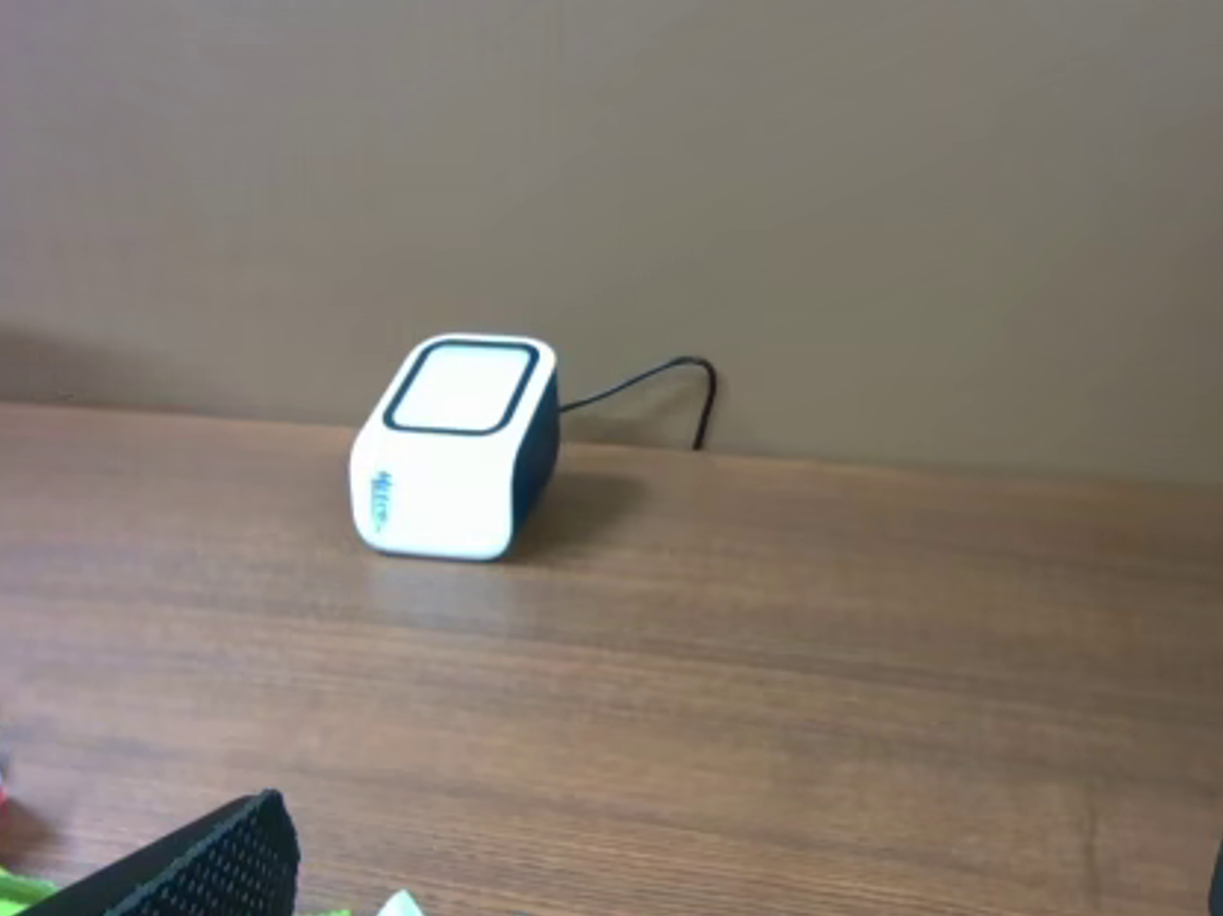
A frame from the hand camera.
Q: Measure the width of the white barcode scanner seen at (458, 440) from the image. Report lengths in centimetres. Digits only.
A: 10.5
